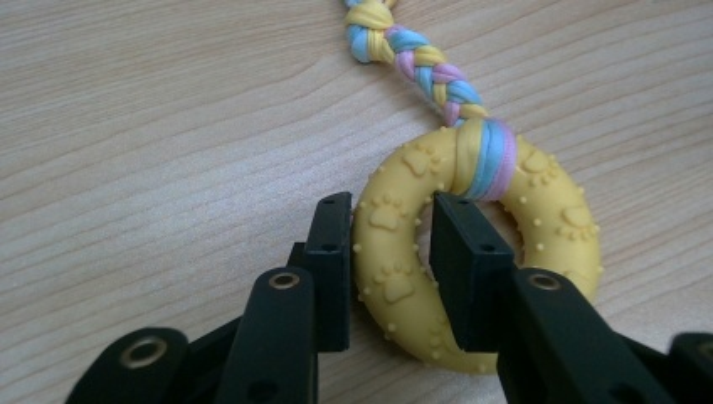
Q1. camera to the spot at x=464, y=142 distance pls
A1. about 8.8 centimeters

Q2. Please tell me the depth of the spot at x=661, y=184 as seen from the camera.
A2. about 12.7 centimeters

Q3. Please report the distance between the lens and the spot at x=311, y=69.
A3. about 14.1 centimeters

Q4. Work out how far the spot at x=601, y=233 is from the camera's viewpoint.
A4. about 12.2 centimeters

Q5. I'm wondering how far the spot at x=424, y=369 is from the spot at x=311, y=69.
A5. about 11.3 centimeters

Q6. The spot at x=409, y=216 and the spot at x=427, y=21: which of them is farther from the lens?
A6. the spot at x=427, y=21

